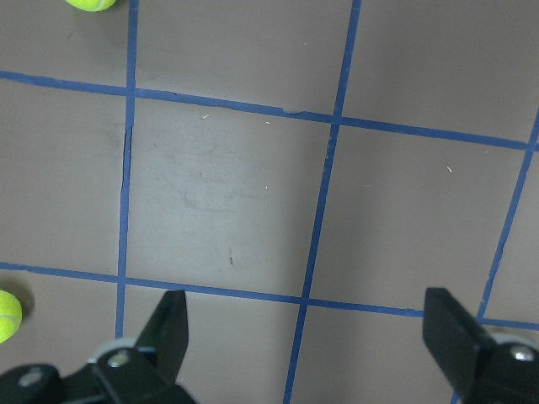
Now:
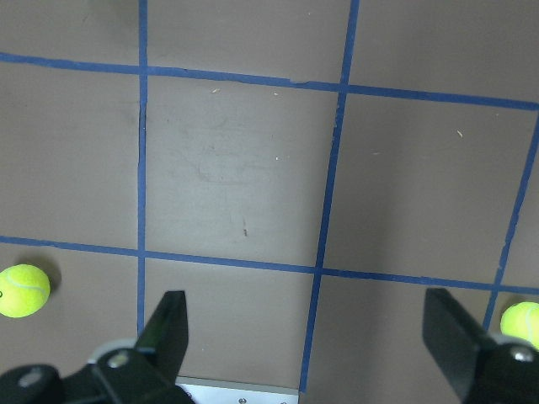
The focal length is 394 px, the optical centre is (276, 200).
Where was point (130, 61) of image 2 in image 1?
[116, 82]
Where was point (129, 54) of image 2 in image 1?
[116, 75]
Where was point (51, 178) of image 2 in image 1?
[27, 200]
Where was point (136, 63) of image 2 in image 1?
[123, 85]
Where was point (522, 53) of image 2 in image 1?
[513, 93]
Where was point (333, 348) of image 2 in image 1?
[317, 379]
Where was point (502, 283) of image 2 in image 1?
[484, 316]
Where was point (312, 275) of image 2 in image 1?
[297, 306]
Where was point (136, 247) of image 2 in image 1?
[115, 274]
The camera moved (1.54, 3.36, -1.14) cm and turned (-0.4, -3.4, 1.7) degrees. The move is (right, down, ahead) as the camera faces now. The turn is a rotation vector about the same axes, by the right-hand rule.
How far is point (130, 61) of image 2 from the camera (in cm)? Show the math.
Same point in image 1: (116, 82)
Lens distortion: small
With the camera's turn undone = (116, 82) rotated by (0.4, 3.4, -1.7) degrees = (139, 86)
Parallax in y = 86 − 61 = 25 px
Pixels from centre = 86 − 200 = -114 px
Depth = (focal length × move down − pixels from centre × move ahead) / parallax = (394 × 3.36 − (-114) × (-1.14)) / 25 = (1323.84 − 129.96) / 25 = 1193.88 / 25 = 47.8 cm
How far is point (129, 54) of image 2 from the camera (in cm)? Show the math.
Same point in image 1: (116, 75)
Lens distortion: small
With the camera's turn undone = (116, 75) rotated by (0.4, 3.4, -1.7) degrees = (139, 79)
Parallax in y = 79 − 54 = 25 px
Pixels from centre = 79 − 200 = -121 px
Depth = (focal length × move down − pixels from centre × move ahead) / parallax = (394 × 3.36 − (-121) × (-1.14)) / 25 = (1323.84 − 137.94) / 25 = 1185.9 / 25 = 47.4 cm
